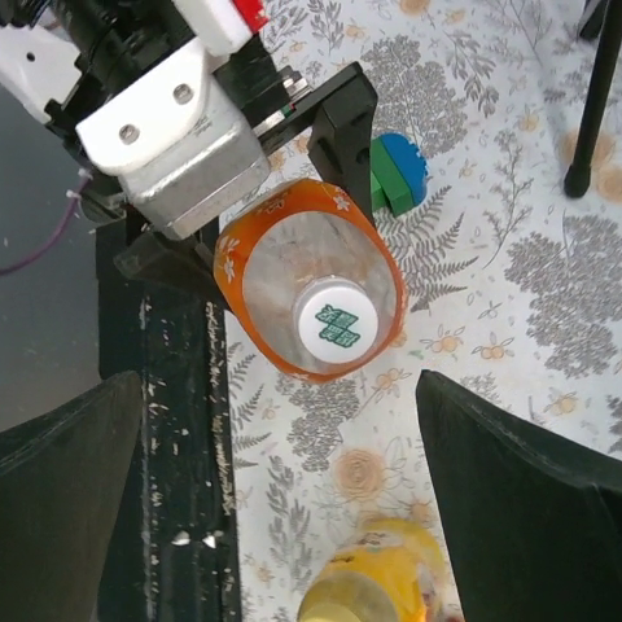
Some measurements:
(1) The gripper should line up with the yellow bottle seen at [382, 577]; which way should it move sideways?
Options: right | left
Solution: right
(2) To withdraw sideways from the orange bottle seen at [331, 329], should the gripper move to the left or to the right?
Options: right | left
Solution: left
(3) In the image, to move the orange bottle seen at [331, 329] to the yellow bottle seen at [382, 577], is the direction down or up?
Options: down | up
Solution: down
